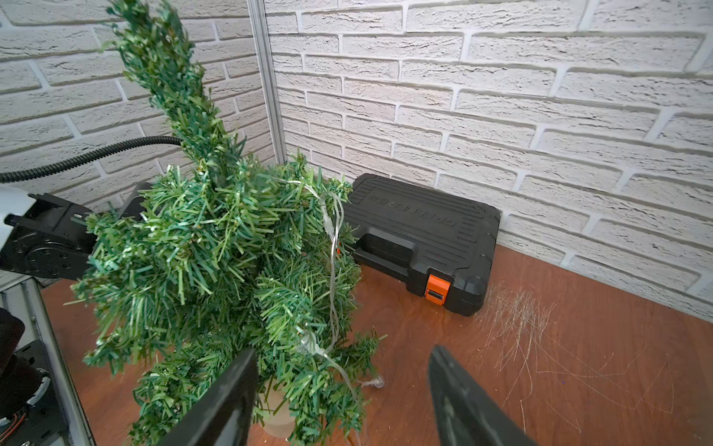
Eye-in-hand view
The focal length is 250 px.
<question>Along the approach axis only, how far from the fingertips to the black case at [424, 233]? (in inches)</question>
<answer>15.0in</answer>
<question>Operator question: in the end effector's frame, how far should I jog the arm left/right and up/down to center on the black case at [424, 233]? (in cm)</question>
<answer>16.1cm to the right, 16.3cm down</answer>
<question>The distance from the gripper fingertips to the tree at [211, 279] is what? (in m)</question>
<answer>0.108m</answer>
